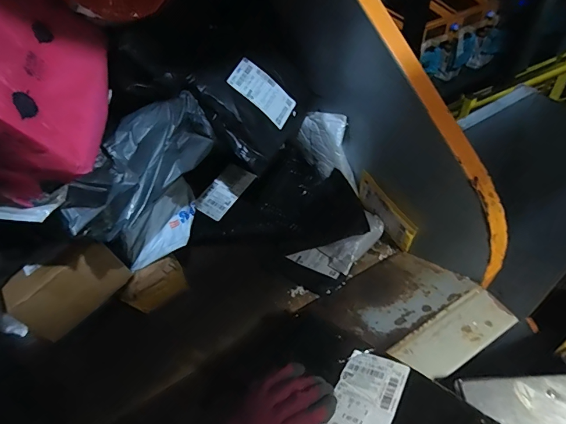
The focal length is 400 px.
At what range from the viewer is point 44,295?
0.57 meters

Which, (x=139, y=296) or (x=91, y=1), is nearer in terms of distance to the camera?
(x=91, y=1)

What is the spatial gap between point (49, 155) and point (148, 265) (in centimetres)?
30.3

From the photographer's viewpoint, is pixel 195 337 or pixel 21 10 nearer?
pixel 21 10

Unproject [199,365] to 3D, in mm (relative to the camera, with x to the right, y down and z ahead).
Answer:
(-136, 250, 645)

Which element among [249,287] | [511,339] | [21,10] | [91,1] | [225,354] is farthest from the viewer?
[511,339]

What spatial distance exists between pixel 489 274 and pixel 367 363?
259 millimetres

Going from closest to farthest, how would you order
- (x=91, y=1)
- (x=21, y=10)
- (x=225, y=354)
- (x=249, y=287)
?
(x=21, y=10), (x=91, y=1), (x=225, y=354), (x=249, y=287)

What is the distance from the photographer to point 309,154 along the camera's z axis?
2.669 feet

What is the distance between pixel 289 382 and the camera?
1.520 ft

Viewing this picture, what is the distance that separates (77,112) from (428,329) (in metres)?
0.54

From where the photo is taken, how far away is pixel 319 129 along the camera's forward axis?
0.76 metres

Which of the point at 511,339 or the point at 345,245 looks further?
the point at 511,339

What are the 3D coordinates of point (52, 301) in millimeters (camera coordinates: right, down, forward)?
(-338, 132, 581)

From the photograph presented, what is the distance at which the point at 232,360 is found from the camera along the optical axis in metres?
0.63

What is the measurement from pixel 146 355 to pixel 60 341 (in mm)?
134

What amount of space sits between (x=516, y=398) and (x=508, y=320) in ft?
0.48

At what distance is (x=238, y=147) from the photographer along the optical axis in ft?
2.22

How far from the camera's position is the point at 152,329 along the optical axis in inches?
26.42

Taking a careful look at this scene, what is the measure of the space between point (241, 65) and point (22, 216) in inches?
16.70

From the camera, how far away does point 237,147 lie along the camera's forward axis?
2.224 feet

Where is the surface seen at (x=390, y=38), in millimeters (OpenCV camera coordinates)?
(162, -262, 595)

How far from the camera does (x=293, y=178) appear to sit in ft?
2.66
